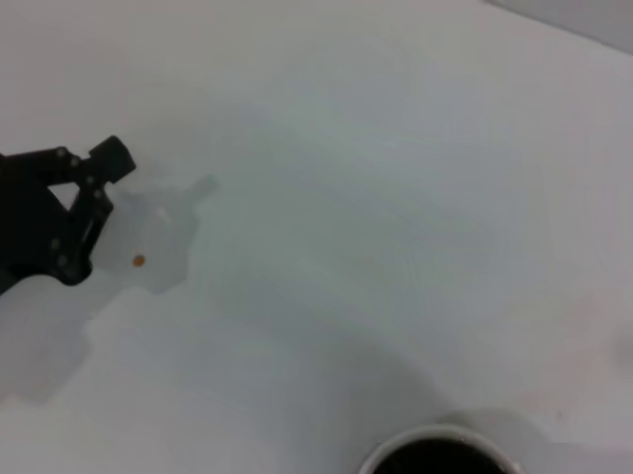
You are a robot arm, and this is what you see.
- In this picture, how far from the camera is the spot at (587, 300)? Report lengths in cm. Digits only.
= 35.1
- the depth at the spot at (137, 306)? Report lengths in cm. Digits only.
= 38.9
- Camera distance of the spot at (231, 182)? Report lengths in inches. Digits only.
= 16.6
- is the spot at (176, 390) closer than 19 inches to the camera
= yes
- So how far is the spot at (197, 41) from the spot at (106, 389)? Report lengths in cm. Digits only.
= 27.7
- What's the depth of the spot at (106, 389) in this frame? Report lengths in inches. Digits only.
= 14.5
